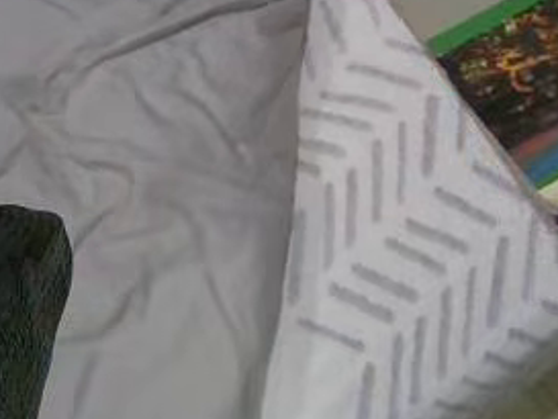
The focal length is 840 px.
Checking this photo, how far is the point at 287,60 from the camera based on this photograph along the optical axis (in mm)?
362

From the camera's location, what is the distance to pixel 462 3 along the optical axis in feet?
1.292

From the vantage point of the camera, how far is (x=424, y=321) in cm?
36.2

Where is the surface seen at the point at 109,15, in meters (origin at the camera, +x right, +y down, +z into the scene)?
(-0.078, -0.089, 0.372)

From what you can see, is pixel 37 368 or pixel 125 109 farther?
pixel 125 109

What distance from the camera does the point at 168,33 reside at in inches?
14.47

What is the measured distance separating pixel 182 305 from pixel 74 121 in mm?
95

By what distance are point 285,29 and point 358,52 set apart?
4.5cm

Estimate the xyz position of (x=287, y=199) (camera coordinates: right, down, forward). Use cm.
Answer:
(0.3, -0.4, 34.8)

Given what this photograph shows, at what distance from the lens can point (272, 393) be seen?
1.135ft

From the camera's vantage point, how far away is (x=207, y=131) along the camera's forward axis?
1.157 ft

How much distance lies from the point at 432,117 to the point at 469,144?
0.82 inches

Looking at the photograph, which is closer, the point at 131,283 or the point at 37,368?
the point at 37,368

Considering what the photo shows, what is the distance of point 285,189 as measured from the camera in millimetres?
348

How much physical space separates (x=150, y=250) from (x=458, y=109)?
157mm

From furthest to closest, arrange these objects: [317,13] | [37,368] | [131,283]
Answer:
[317,13] → [131,283] → [37,368]

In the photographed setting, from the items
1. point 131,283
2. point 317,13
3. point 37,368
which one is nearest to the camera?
point 37,368

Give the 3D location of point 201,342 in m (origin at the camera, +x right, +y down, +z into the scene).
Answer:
(-0.031, 0.053, 0.329)

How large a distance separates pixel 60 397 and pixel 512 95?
23.9 centimetres

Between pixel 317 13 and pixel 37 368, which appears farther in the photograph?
pixel 317 13

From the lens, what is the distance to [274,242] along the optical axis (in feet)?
1.117

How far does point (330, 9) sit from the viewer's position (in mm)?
398
